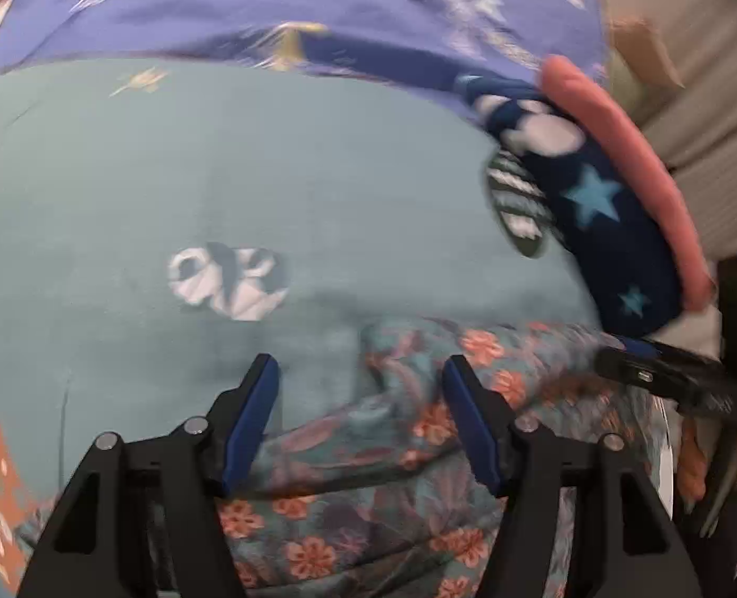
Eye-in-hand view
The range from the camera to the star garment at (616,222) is 8 in.
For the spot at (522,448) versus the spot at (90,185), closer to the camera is the spot at (522,448).
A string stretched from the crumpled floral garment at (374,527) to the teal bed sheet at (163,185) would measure 7 in.
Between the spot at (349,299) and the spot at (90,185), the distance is 6 in.
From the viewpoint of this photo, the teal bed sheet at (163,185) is 5 in away.
